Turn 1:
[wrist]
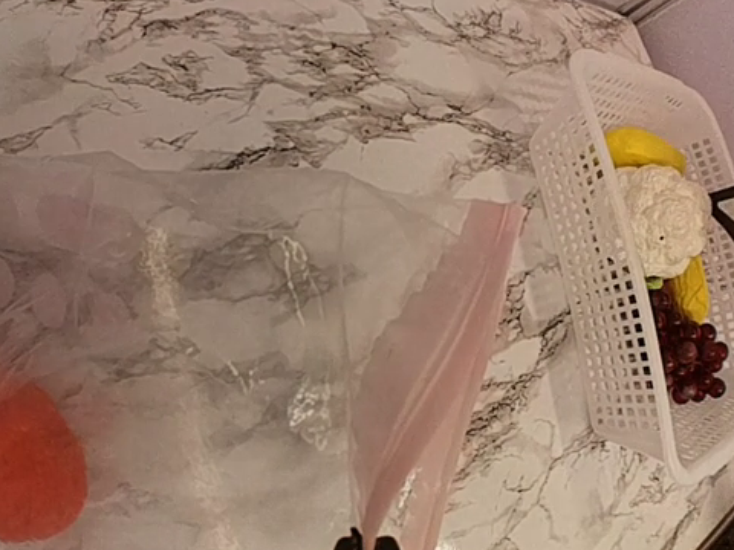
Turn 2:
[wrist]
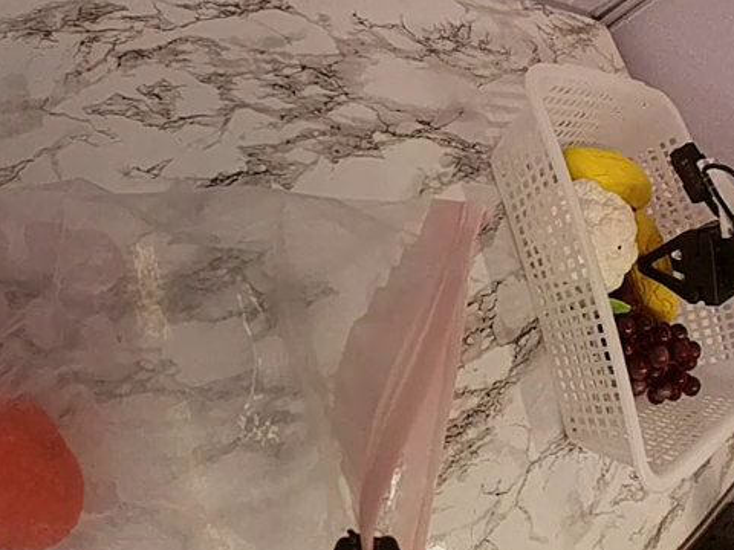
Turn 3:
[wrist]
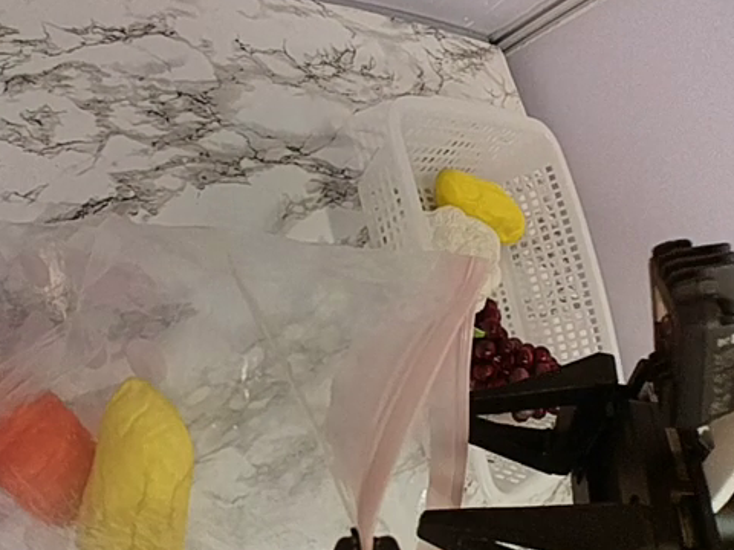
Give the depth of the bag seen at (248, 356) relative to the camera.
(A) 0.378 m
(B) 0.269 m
A

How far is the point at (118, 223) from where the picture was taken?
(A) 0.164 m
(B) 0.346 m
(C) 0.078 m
B

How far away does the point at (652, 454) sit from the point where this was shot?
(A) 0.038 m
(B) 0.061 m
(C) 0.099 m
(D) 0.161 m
D

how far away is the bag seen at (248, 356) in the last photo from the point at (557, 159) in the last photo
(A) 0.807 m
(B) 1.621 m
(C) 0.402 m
C

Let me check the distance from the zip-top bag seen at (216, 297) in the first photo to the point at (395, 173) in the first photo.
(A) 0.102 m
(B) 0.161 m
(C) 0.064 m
B

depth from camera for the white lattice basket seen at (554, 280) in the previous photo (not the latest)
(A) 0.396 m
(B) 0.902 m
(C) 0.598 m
A

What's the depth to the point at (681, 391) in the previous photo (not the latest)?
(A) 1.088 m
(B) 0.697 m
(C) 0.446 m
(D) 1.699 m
C

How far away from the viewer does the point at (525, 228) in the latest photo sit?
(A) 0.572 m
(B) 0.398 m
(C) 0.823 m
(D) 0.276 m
A

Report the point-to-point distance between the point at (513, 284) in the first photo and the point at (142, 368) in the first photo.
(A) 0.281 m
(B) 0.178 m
A

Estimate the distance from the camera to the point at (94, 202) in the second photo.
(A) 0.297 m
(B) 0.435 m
A

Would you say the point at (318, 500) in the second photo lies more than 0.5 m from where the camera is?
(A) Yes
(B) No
B

